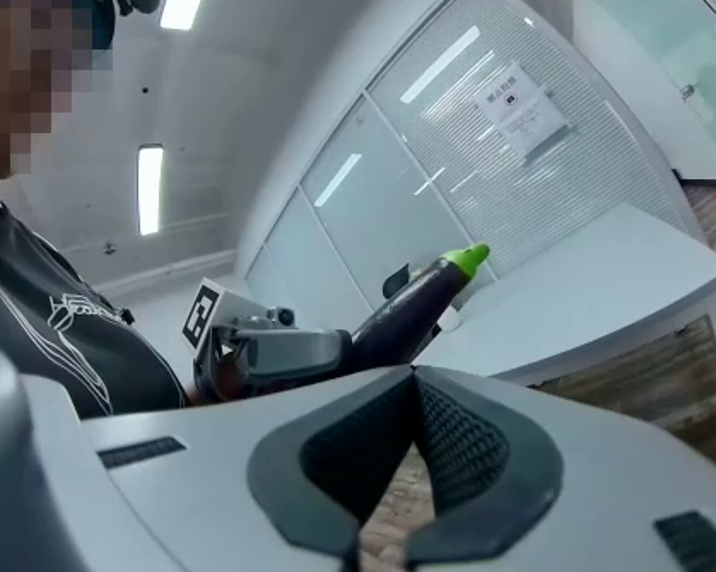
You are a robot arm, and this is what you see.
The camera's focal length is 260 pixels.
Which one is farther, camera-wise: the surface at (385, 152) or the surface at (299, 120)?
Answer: The surface at (299, 120) lies farther out.
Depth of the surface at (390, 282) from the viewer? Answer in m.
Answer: Roughly 1.83 m from the viewpoint.
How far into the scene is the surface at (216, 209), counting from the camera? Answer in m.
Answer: That's 3.91 m.
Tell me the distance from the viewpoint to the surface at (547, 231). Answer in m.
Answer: Its depth is about 1.16 m.
